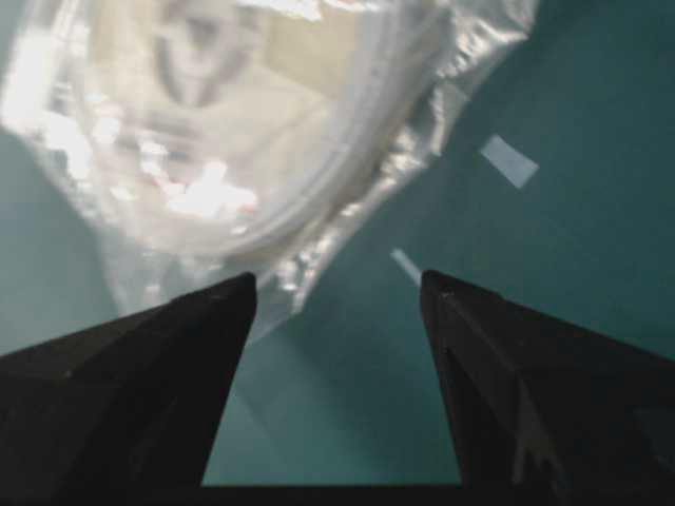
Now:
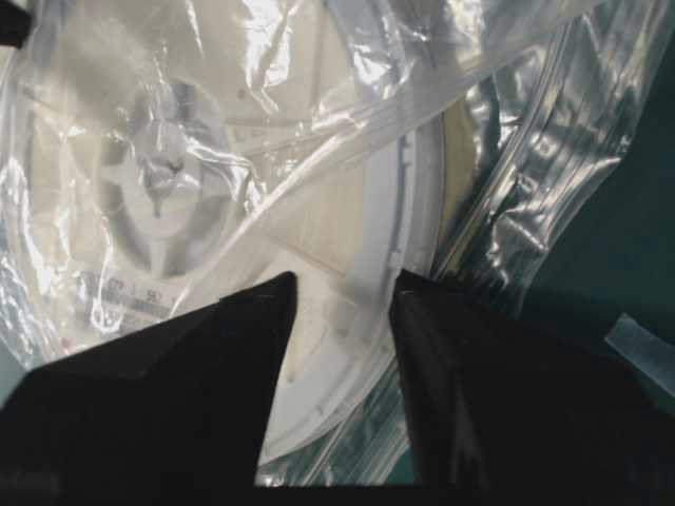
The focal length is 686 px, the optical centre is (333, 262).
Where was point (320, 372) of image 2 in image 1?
[293, 172]
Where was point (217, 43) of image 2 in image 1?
out of view
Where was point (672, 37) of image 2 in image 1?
out of view
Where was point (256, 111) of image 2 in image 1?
out of view
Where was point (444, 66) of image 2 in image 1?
out of view
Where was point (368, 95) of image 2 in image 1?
out of view
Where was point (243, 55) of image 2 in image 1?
out of view
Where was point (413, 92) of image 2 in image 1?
out of view
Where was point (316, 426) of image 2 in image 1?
[284, 211]
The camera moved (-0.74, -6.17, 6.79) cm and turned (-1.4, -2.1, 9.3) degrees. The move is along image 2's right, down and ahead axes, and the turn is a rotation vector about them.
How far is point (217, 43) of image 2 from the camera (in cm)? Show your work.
Match in image 1: out of view, so can't triangulate
Depth ≈ 18.7 cm
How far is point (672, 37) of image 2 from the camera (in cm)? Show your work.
Match in image 1: out of view, so can't triangulate
Depth ≈ 12.5 cm
